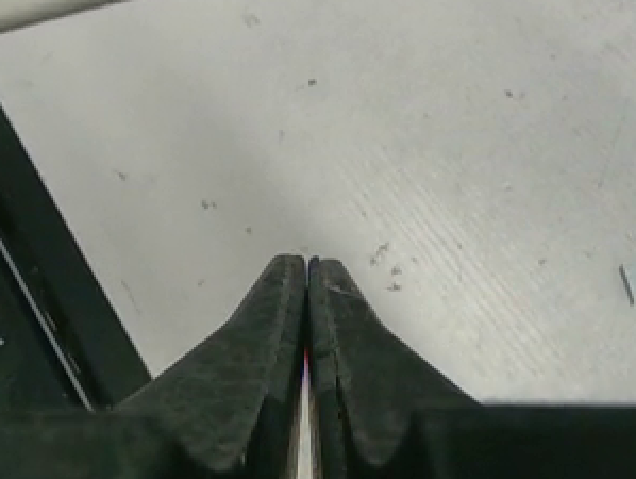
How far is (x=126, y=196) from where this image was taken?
0.421 m

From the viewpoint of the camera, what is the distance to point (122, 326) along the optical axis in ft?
1.318

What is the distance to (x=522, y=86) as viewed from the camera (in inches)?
15.56

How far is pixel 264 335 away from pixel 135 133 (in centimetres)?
34.4

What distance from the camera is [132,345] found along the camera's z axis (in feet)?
1.304

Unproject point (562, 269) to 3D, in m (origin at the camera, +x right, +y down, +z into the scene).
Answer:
(0.106, 0.013, 0.366)

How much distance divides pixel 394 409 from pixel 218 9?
39.4cm

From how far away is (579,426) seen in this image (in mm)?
34

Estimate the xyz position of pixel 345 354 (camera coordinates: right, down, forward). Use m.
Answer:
(0.003, 0.013, 0.098)

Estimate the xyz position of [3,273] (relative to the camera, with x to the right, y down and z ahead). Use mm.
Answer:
(-157, 17, 420)

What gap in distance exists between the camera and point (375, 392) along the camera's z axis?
0.087 metres

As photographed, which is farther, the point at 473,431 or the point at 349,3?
the point at 349,3

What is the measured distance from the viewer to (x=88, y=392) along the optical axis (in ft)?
1.296

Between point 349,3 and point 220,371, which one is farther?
point 349,3

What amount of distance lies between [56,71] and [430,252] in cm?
23.0

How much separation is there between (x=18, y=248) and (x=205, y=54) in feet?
0.454

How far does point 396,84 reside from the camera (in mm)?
409

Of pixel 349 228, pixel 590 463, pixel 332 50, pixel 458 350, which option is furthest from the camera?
pixel 332 50

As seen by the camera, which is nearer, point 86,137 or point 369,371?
point 369,371

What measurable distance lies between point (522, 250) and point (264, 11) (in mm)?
185

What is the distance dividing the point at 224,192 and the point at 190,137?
0.037m

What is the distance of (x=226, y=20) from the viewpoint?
442 millimetres

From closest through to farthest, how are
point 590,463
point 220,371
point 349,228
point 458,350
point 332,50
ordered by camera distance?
1. point 590,463
2. point 220,371
3. point 458,350
4. point 349,228
5. point 332,50
